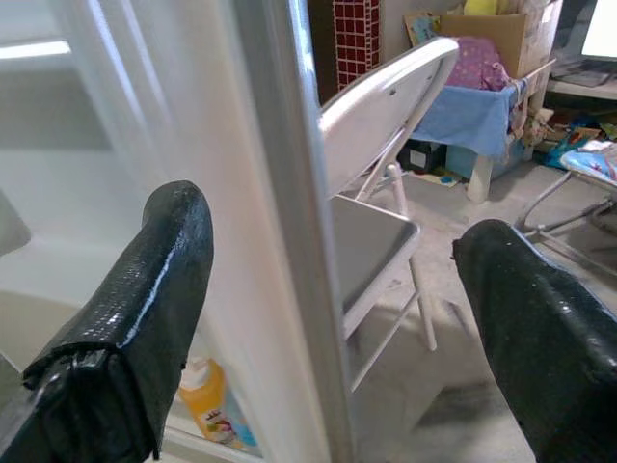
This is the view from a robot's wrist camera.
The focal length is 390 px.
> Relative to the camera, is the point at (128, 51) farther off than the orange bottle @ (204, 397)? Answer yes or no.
no
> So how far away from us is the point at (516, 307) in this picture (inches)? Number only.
3
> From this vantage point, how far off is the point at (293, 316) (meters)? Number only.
0.35
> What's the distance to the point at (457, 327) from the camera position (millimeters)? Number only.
1033
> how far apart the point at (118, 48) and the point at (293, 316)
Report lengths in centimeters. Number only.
24
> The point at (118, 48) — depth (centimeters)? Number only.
19
